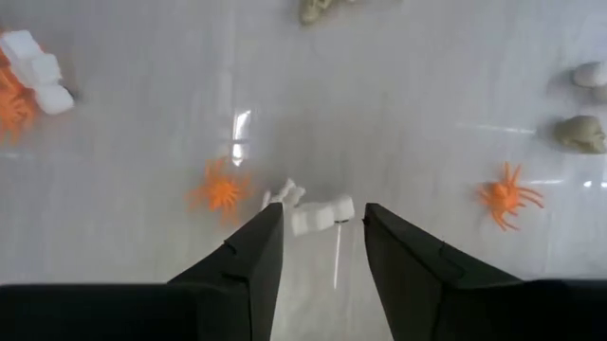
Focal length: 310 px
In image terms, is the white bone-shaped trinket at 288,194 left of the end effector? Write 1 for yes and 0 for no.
1
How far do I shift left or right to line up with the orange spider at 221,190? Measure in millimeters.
It's 50 millimeters to the left.
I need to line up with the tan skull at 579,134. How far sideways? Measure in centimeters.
13.1 centimeters to the right, more or less.
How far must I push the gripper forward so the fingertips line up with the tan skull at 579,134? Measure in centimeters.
5.6 centimeters forward.
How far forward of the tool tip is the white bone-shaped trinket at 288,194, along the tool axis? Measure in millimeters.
42 millimeters from the fingertips.
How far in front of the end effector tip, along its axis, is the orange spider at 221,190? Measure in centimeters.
4.4 centimeters in the pointing direction.
